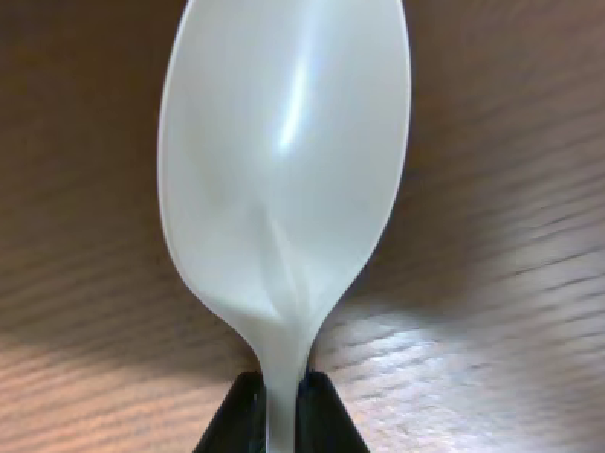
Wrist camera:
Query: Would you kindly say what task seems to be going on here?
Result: It looks like the gripper is picking up or holding a white spoon by its handle, just above or on a brown surface.
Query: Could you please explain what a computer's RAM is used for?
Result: RAM temporarily holds the data and programs that a computer is actively using, so the processor can reach them quickly.
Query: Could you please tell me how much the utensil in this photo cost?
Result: I'm sorry, but the photo doesn't show what it cost, so I can't tell.
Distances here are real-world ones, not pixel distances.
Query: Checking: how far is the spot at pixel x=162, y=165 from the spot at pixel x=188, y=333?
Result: Around 3.7 cm.
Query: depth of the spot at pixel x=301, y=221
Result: Around 8.3 cm.
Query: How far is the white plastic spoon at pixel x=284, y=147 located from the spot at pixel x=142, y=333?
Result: Around 4.9 cm.
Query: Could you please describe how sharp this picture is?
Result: The picture is rather soft and blurry, especially in the wood-like grain of the background.
